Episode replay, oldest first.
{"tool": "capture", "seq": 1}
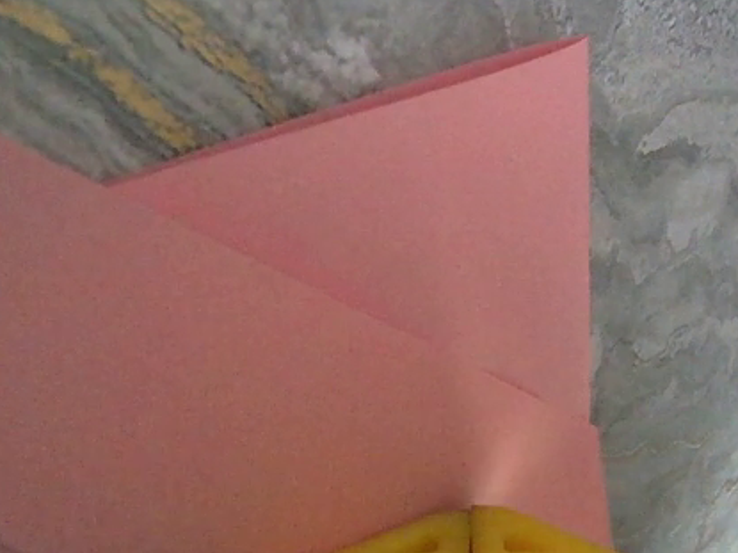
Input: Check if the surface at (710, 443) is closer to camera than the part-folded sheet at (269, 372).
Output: nope
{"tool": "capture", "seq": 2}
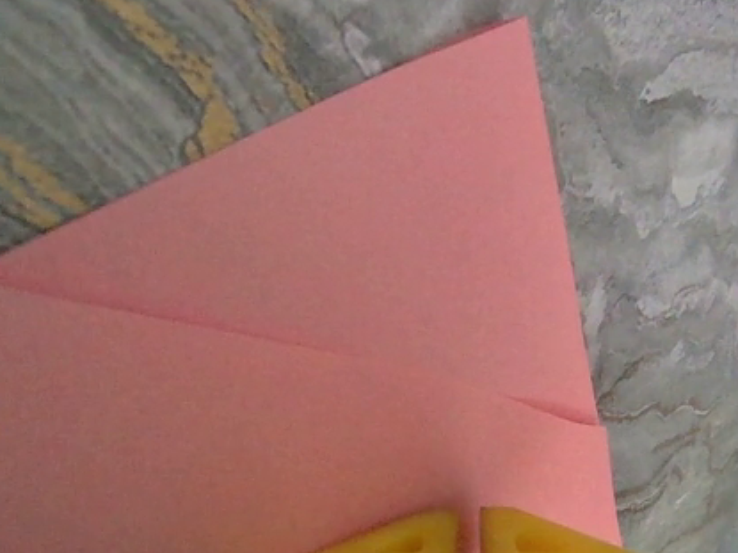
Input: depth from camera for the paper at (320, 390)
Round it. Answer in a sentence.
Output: Its depth is about 7cm.
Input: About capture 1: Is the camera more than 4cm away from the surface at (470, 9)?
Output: yep
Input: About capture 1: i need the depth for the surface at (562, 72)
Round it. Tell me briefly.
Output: Around 8cm.
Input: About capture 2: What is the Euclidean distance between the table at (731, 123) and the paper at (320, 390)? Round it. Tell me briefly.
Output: Looks like 10cm.
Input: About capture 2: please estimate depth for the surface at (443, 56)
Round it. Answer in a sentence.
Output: I'd estimate 7cm.
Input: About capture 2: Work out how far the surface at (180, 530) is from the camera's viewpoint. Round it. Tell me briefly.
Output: About 7cm from the camera.
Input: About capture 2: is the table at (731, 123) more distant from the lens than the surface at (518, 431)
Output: yep
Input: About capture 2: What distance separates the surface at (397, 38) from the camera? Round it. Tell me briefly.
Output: Close to 7cm.
